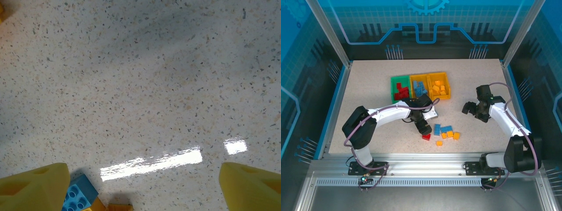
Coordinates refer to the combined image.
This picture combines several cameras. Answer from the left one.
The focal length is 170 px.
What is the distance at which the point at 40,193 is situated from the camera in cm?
6.9

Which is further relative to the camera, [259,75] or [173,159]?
[173,159]

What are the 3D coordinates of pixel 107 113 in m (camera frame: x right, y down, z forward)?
(-0.036, 0.007, 0.185)

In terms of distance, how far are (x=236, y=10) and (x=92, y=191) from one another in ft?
0.774

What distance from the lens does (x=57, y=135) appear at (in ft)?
0.674

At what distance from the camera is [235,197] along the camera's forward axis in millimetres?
79

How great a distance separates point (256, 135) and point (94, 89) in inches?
6.42

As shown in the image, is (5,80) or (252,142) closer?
(252,142)

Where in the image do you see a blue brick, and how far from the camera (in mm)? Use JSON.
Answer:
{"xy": [77, 197], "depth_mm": 196}

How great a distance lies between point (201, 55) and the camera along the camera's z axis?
0.152 m

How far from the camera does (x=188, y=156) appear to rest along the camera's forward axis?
176mm

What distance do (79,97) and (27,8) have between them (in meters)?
0.106

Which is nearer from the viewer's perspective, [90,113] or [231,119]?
[231,119]

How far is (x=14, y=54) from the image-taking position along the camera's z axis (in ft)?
0.633

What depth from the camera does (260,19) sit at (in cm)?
13.7

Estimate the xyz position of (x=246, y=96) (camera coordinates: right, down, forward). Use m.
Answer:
(0.094, -0.010, 0.151)

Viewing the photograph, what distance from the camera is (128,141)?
18.7 cm

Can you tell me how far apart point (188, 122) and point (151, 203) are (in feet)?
0.352
